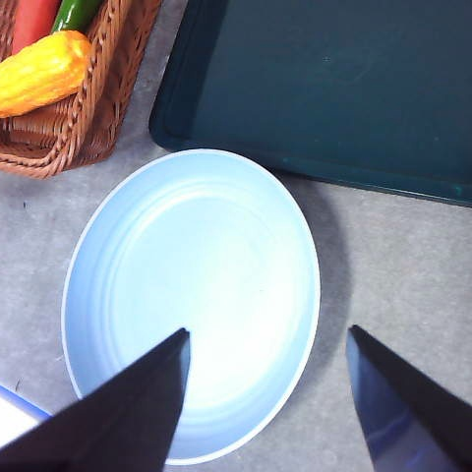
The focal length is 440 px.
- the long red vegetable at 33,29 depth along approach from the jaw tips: 32.4 cm
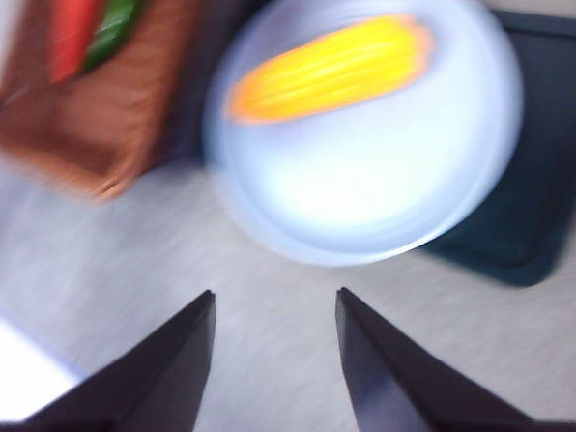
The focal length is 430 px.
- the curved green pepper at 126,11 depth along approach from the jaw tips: 30.8 cm
